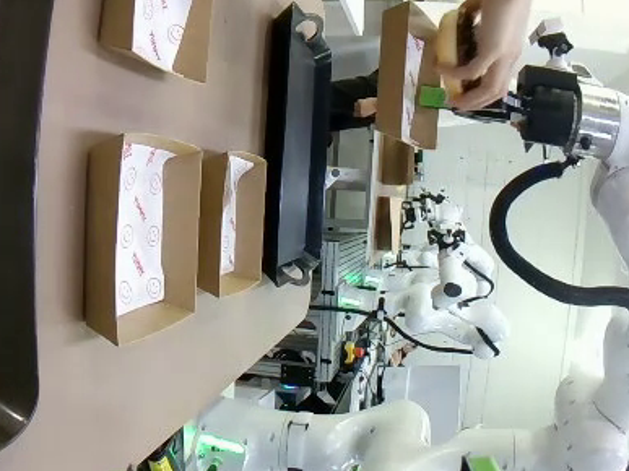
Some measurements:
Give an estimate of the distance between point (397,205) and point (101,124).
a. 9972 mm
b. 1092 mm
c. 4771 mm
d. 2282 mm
d. 2282 mm
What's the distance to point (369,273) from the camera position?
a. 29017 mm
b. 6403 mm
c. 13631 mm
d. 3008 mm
d. 3008 mm
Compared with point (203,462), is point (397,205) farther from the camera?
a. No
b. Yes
b. Yes
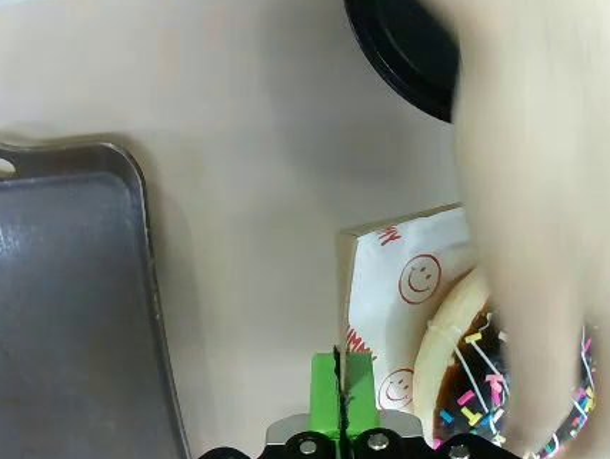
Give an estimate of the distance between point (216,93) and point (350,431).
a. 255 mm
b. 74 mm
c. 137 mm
a. 255 mm
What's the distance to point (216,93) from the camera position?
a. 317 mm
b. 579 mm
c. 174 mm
a. 317 mm
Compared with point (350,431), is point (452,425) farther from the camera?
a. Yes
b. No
a. Yes
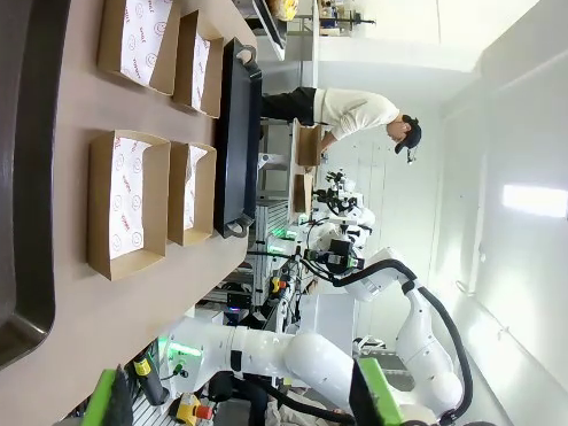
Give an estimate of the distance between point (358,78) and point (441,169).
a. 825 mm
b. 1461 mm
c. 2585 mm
b. 1461 mm
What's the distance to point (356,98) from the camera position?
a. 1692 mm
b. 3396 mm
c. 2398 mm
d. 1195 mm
c. 2398 mm
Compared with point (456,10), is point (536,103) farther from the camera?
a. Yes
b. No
b. No
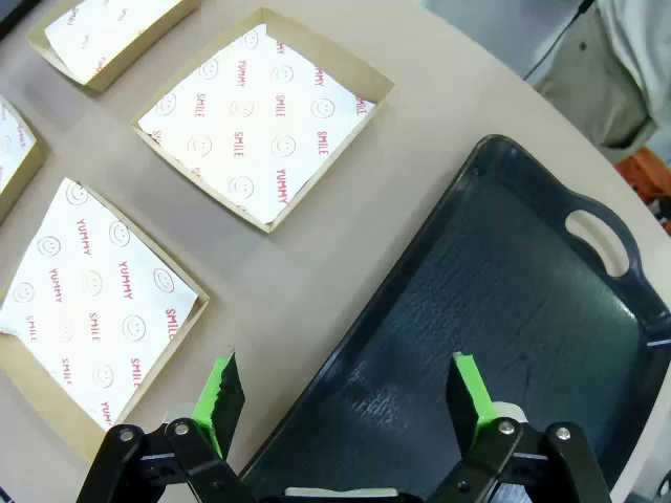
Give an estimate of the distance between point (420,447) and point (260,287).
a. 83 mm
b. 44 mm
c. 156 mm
c. 156 mm
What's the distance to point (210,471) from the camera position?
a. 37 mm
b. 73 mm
b. 73 mm
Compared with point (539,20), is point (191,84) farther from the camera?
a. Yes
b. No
b. No
